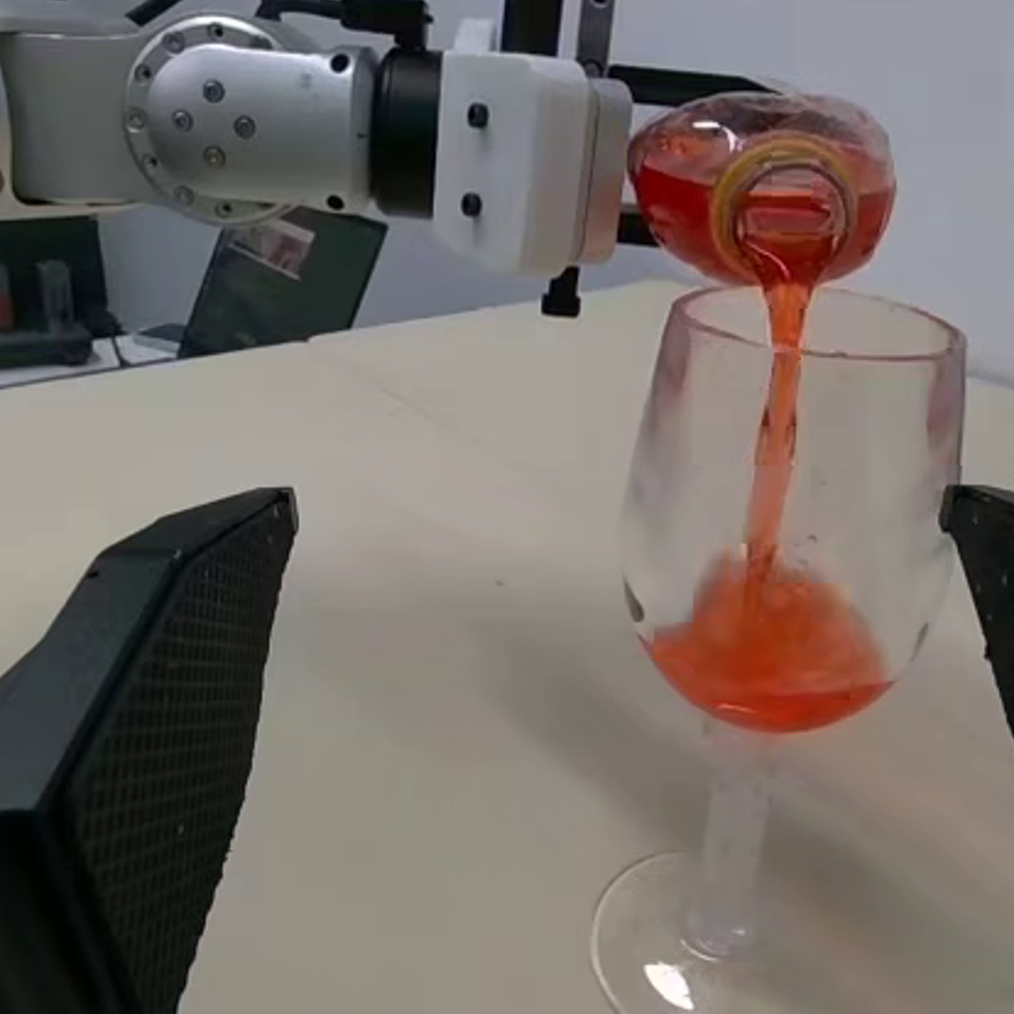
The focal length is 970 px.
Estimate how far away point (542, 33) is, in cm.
26.1
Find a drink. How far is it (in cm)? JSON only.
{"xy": [777, 206], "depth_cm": 20.6}
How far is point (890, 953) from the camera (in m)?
0.263
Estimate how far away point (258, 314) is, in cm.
94.6
